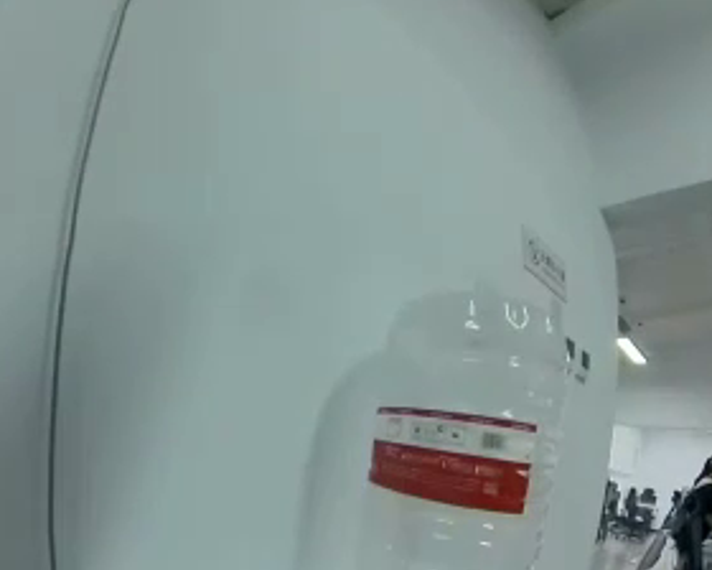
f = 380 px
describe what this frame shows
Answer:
A clear plastic container with a printed wrap stands in front of a large pale panel, with a bright room and some dark chairs or similar shapes in the background at right.
dist the bottle located at (464, 469) to point (158, 265)? (in centimetres)
Answer:
42.6 centimetres
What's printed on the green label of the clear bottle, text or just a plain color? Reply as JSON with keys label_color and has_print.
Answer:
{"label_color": "red and white, not green", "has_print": true}
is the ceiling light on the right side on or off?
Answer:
The ceiling light is on.
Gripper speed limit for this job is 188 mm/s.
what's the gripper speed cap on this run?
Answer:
188 mm/s
Find the depth of point (31, 456). (in centimetres)
Answer:
28.2 centimetres
